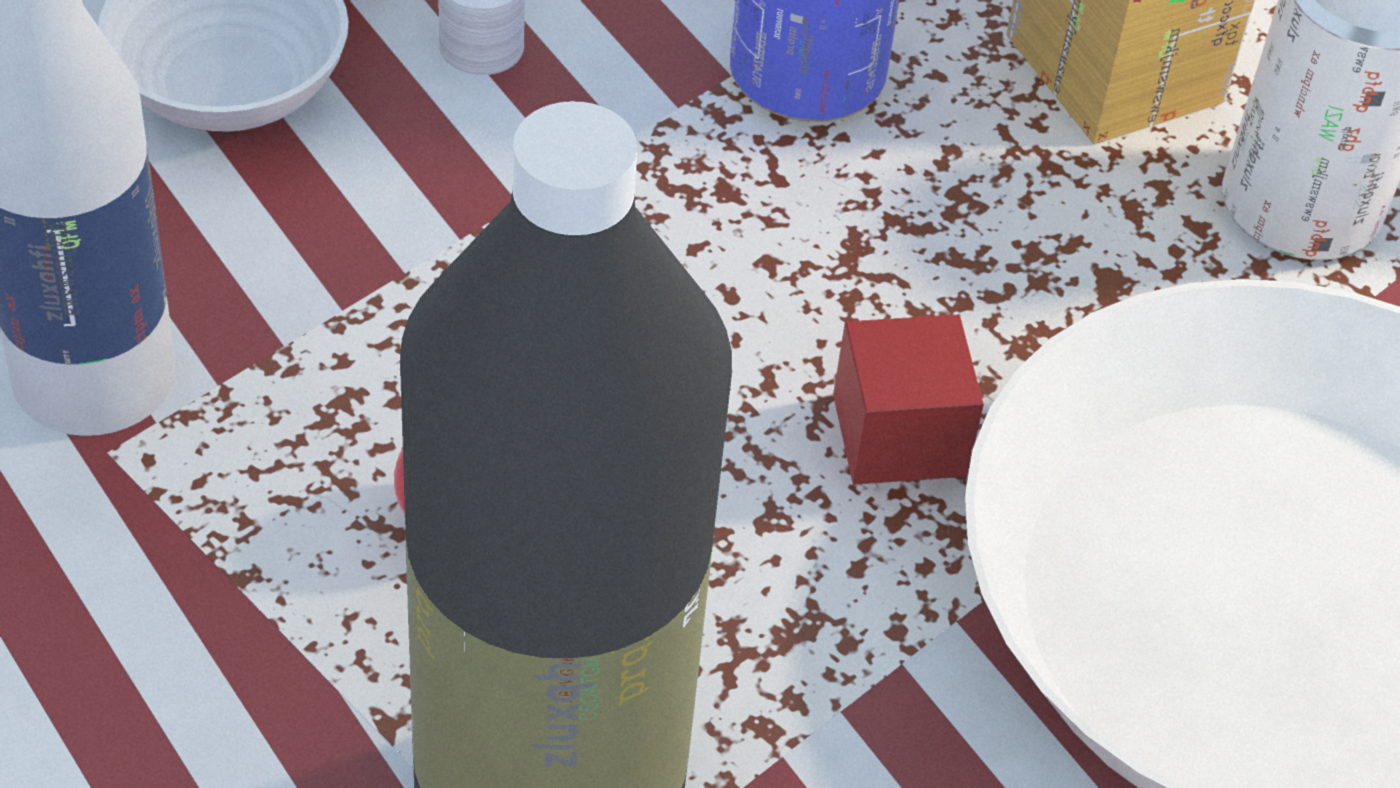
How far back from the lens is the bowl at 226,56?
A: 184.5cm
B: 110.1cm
B
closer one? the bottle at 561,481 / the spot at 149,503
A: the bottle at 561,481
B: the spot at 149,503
A
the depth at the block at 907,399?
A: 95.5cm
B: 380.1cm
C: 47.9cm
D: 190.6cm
A
